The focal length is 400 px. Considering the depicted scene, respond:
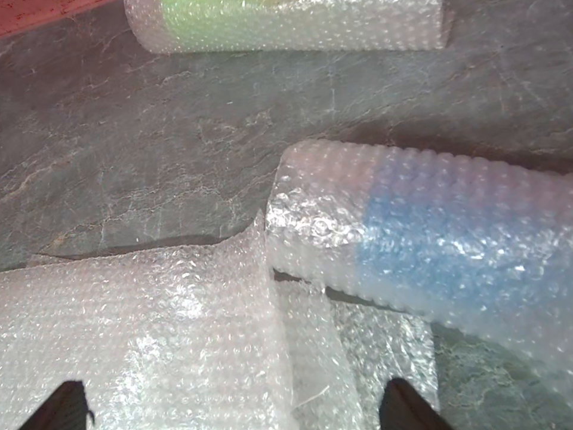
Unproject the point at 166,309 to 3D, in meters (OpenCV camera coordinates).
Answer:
(-0.099, 0.070, 0.322)

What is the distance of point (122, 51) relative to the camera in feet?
1.616

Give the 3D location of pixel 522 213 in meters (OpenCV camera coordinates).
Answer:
(0.114, -0.002, 0.220)

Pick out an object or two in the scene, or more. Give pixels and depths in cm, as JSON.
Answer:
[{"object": "blue goblet", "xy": [437, 250], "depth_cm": 22.7}]

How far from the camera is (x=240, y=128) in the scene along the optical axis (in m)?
0.393

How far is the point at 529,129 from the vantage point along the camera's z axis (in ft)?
1.045

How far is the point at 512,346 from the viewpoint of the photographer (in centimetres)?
23.8

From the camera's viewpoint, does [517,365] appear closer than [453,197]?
No

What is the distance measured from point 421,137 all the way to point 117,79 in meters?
0.364

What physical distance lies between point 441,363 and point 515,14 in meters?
0.267

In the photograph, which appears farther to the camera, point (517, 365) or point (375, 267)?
point (517, 365)

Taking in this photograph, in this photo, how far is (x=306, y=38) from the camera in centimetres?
35.7

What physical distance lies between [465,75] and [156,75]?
32.5cm

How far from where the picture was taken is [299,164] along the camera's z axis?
251 millimetres

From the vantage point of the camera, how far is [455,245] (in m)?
0.225

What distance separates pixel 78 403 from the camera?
91 mm

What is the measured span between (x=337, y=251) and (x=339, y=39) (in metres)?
0.194

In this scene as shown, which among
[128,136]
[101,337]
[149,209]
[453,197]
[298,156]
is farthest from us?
[128,136]
